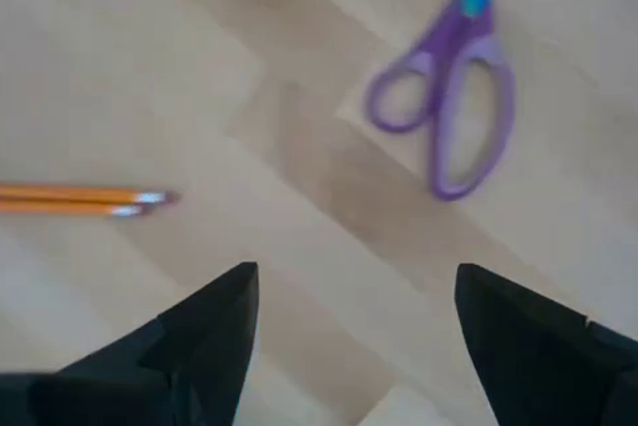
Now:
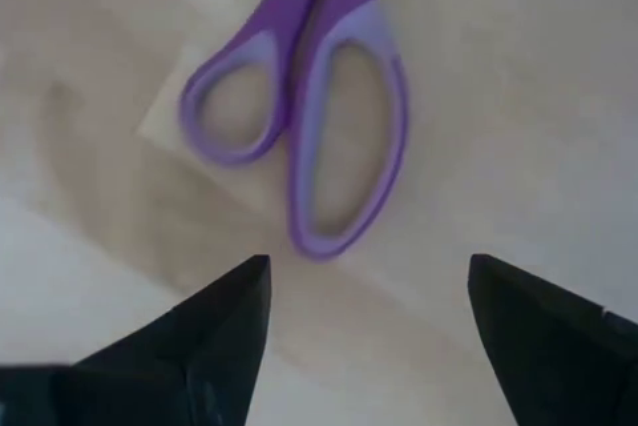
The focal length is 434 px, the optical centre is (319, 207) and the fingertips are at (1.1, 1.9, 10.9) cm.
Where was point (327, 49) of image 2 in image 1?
[462, 63]
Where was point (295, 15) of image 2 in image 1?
[445, 41]
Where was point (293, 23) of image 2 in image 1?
[443, 46]
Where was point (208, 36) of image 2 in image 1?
[385, 55]
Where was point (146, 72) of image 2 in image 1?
[345, 76]
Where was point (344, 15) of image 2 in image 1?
[475, 42]
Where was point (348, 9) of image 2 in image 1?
[478, 38]
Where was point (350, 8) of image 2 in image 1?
[478, 37]
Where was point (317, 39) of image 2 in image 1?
[457, 55]
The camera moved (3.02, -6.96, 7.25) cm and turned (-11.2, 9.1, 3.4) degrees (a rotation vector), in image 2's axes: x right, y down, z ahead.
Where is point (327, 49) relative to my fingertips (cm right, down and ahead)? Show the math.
Same point in image 1: (462, 63)
Lens distortion: small
With the camera's turn undone = (462, 63) rotated by (11.2, -9.1, -3.4) degrees = (386, -38)
Disparity in y = -38 - 49 = -87 px
Pixels from centre = -38 - 207 = -245 px
Depth = (focal length · move down - pixels from centre · move ahead) / disparity = (434 · (-6.96) - (-245) · 7.25) / (-87) = (-3020.64 - (-1776.25)) / (-87) = -1244.39 / (-87) = 14.3 cm
Right of the camera = (x - centre x) · depth / focal length = (327 - 319) · 14.3 / 434 = 0.3 cm
Down from the camera = (y - centre y) · depth / focal length = (49 - 207) · 14.3 / 434 = -5.2 cm
From the fingertips = (right, down, depth) - fingertips = (0.3, -5.2, 14.3) - (1.1, 1.9, 10.9) = (-0.8, -7.1, 3.4) cm
Is that point where the fingertips would close? no
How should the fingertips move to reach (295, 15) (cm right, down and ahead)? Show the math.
Same point in image 1: (445, 41)
Lens distortion: small
With the camera's turn undone = (445, 41) rotated by (11.2, -9.1, -3.4) degrees = (368, -64)
Disparity in y = -64 - 15 = -79 px
Pixels from centre = -64 - 207 = -271 px
Depth = (focal length · move down - pixels from centre · move ahead) / disparity = (434 · (-6.96) - (-271) · 7.25) / (-79) = (-3020.64 - (-1964.75)) / (-79) = -1055.89 / (-79) = 13.4 cm
Right of the camera = (x - centre x) · depth / focal length = (295 - 319) · 13.4 / 434 = -0.7 cm
Down from the camera = (y - centre y) · depth / focal length = (15 - 207) · 13.4 / 434 = -5.9 cm
From the fingertips = (right, down, depth) - fingertips = (-0.7, -5.9, 13.4) - (1.1, 1.9, 10.9) = (-1.8, -7.8, 2.5) cm
Is that point where the fingertips would close? no
